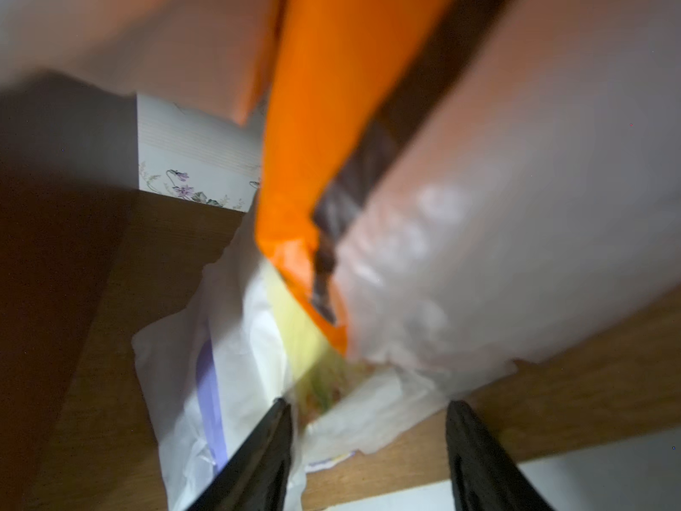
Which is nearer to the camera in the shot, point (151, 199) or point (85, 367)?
point (85, 367)

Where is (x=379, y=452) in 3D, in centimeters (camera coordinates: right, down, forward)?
(1.8, 8.2, 12.8)

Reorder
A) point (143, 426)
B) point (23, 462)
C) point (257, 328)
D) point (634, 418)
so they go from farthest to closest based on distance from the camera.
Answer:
1. point (143, 426)
2. point (23, 462)
3. point (257, 328)
4. point (634, 418)

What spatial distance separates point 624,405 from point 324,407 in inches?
3.06

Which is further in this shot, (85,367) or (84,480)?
(85,367)

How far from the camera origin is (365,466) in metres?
0.136

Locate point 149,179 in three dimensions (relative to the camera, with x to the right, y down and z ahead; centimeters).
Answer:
(-27.2, -10.2, 43.5)

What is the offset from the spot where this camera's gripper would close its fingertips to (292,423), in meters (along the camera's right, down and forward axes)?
(-0.024, 0.002, 0.002)

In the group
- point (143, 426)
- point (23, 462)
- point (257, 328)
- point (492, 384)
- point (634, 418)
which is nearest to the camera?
point (634, 418)

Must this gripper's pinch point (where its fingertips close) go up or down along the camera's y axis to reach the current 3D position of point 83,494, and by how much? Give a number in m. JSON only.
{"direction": "down", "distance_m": 0.068}

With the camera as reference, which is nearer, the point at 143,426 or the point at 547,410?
the point at 547,410

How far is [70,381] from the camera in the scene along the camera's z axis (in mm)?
187

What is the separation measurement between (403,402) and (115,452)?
0.185 m

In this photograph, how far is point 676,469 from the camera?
6.1 cm

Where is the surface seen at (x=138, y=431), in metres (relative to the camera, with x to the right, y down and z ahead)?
(-0.123, 0.100, 0.186)

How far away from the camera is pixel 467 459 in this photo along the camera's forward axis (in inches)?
3.04

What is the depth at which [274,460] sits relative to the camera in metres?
0.081

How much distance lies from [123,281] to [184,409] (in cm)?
12.1

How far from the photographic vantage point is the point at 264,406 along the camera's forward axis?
0.125 metres

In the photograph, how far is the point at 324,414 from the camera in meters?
0.094

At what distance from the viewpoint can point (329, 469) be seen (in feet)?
0.503

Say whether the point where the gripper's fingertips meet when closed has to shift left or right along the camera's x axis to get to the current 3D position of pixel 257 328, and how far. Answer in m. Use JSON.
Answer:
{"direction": "left", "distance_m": 0.041}

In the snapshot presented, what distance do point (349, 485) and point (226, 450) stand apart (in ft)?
0.206

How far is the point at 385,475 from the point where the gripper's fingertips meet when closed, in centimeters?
5.3

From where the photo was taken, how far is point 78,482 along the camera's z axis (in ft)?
0.546

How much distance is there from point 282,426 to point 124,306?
0.633ft

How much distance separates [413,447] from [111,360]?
0.656 feet
